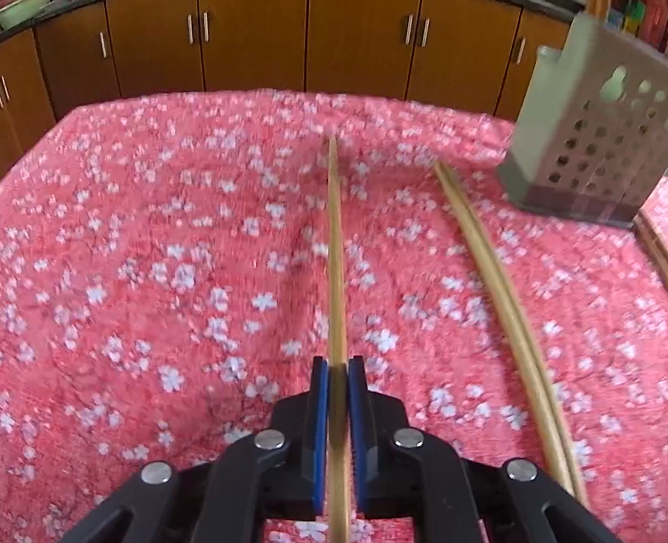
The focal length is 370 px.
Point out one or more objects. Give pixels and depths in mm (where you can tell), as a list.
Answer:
- pink floral tablecloth (100, 278): 169 mm
- wooden chopstick (335, 260)
- grey perforated utensil holder (598, 127): 175 mm

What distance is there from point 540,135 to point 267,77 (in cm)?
124.8

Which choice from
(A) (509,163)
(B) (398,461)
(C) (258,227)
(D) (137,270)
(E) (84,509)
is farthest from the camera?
(A) (509,163)

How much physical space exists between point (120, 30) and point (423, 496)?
5.114 ft

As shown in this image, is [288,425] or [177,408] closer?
[288,425]

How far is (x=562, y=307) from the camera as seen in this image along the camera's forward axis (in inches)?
6.97

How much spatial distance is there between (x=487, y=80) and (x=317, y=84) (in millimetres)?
654

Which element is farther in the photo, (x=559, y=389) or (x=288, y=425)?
(x=559, y=389)

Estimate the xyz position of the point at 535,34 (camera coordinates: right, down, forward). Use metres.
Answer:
(0.754, -0.901, 1.012)

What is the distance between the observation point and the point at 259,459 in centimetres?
6.9

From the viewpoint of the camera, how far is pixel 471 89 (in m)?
1.23

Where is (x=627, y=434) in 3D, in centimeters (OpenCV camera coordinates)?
(14.6, 8.1, 12.5)

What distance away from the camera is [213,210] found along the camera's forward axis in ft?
0.69

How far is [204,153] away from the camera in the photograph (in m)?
0.25

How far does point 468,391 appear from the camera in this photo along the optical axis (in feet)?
0.47

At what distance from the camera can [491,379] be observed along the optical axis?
5.82 inches

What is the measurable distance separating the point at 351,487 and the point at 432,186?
7.69 inches

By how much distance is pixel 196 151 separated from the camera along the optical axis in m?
0.25
